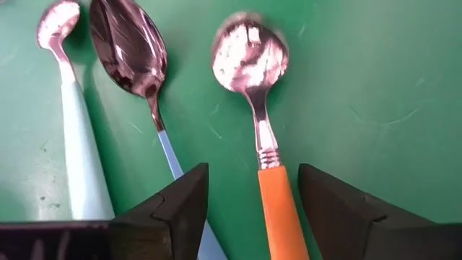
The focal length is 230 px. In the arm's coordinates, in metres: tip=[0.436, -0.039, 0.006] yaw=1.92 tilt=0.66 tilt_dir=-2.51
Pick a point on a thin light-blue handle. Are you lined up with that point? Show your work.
Thin light-blue handle: at (170, 154)
Spot straight below the gripper: (254, 173)
Gap right in the image ≈ -0.046 m
Gap up in the image ≈ 0.013 m
Image right, in the arm's axes = (cos(yaw), sin(yaw)) = (cos(1.92), sin(1.92)) = (-0.342, 0.940)
Image up, in the arm's axes = (-sin(yaw), cos(yaw)) = (-0.940, -0.342)
Move = gap right · image right + gap up · image up = -0.046 · (-0.342, 0.940) + 0.013 · (-0.940, -0.342) = (0.004, -0.048) m
Goal = tip + move = (0.436, -0.039) + (0.004, -0.048) = (0.440, -0.087) m
Distance to move = √(0.004² + (-0.048)²) = 0.048 m
Lined up (within 0.02 m)? 0.048 ≥ 0.02, so no
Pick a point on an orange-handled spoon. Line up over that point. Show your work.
Orange-handled spoon: at (278, 209)
Spot straight below the gripper: (254, 173)
Gap right in the image ≈ 0.010 m
Gap up in the image ≈ -0.015 m
Image right, in the arm's axes = (cos(yaw), sin(yaw)) = (cos(1.92), sin(1.92)) = (-0.342, 0.940)
Image up, in the arm's axes = (-sin(yaw), cos(yaw)) = (-0.940, -0.342)
Move = gap right · image right + gap up · image up = 0.010 · (-0.342, 0.940) + (-0.015) · (-0.940, -0.342) = (0.011, 0.015) m
Goal = tip + move = (0.436, -0.039) + (0.011, 0.015) = (0.447, -0.024) m
Distance to move = √(0.011² + 0.015²) = 0.019 m
Already lined up (within 0.02 m)? 0.019 < 0.02, so yes
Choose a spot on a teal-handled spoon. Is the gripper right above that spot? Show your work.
Teal-handled spoon: at (62, 29)
Spot straight below the gripper: (254, 173)
Gap right in the image ≈ -0.134 m
Gap up in the image ≈ 0.104 m
Image right, in the arm's axes = (cos(yaw), sin(yaw)) = (cos(1.92), sin(1.92)) = (-0.342, 0.940)
Image up, in the arm's axes = (-sin(yaw), cos(yaw)) = (-0.940, -0.342)
Move = gap right · image right + gap up · image up = -0.134 · (-0.342, 0.940) + 0.104 · (-0.940, -0.342) = (-0.052, -0.162) m
Goal = tip + move = (0.436, -0.039) + (-0.052, -0.162) = (0.384, -0.201) m
Distance to move = √((-0.052)² + (-0.162)²) = 0.170 m
Lined up (within 0.02 m)? 0.170 ≥ 0.02, so no
